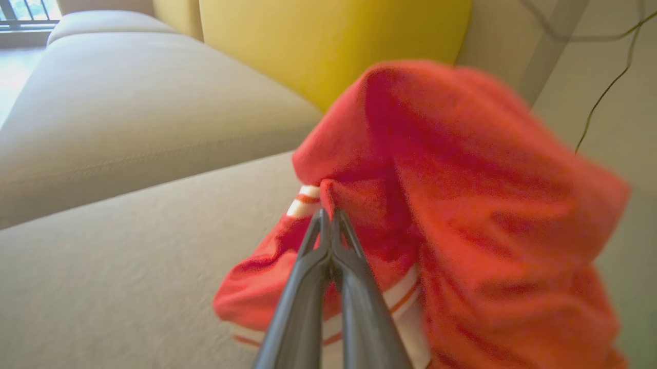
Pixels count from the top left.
Q1. Estimate the distance from the camera to the point at (116, 320).
A1. 14.4 centimetres

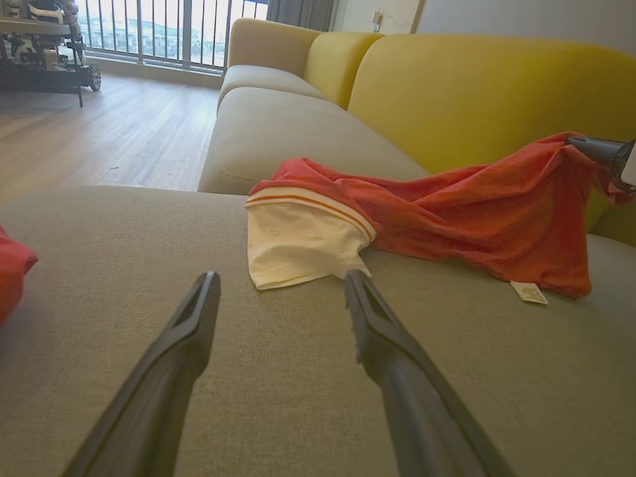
Q2. Estimate the distance from the camera to the red cloth at (453, 199).
A2. 37.0 centimetres

